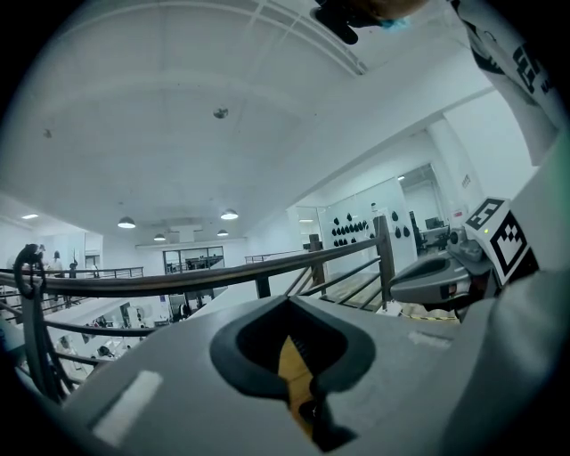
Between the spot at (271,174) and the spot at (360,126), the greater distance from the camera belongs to the spot at (271,174).
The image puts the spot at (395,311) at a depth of 1.13 meters.
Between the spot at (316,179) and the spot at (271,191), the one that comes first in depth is the spot at (316,179).
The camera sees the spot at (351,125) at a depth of 1.62 meters.
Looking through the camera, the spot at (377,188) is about 3.15 meters away.
